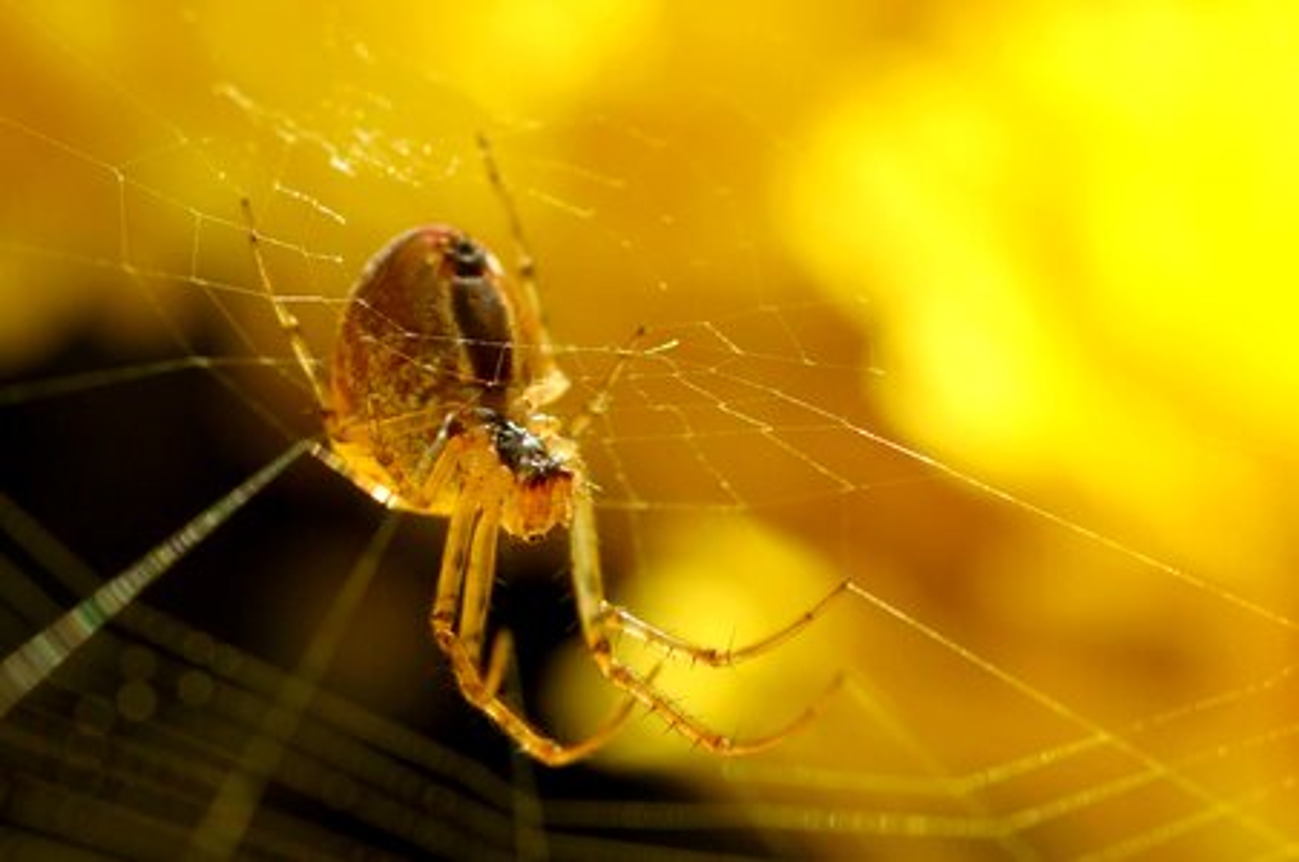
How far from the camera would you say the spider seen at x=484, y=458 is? Approximately 63 millimeters
